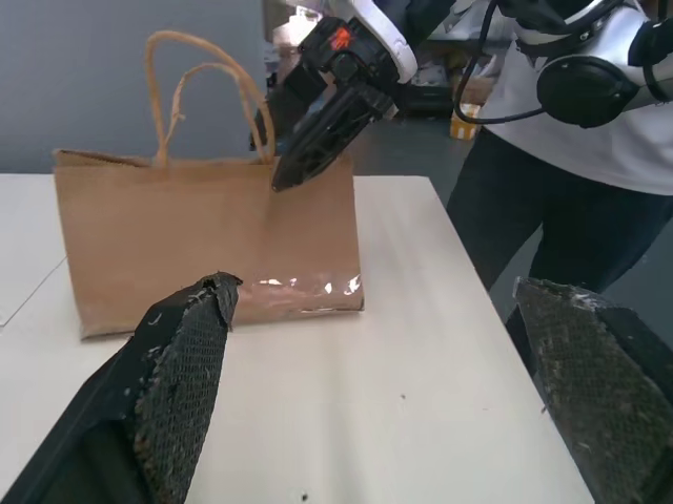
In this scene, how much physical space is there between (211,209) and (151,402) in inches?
9.09

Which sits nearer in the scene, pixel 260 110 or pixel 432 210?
pixel 260 110

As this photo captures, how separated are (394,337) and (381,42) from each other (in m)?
0.198

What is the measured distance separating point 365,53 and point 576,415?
0.216 m

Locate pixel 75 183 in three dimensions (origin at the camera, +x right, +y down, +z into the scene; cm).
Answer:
(-16.1, -4.6, 25.4)

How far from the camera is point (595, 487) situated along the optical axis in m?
0.073

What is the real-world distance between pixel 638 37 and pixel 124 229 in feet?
1.165

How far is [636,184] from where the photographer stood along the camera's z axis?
0.572 meters

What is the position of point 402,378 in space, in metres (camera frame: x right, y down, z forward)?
(0.044, 0.082, 0.280)

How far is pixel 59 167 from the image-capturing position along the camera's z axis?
0.819 feet

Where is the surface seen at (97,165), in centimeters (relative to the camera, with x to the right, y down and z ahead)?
(-14.9, -5.7, 25.6)

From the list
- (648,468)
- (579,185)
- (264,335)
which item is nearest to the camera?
(648,468)

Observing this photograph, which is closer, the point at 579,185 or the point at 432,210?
the point at 432,210

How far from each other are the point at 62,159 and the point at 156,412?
249 millimetres

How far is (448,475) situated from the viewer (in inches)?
8.89

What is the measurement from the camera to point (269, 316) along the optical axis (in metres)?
0.314

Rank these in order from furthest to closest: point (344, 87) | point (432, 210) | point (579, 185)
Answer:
point (579, 185) → point (432, 210) → point (344, 87)

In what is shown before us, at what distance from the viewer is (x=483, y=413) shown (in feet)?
0.849

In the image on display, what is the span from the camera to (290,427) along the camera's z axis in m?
0.247

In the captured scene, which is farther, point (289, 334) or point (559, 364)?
point (289, 334)

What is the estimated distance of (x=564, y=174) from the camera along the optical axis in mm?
630

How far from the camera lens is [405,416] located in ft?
0.837

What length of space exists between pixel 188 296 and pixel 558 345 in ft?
0.247
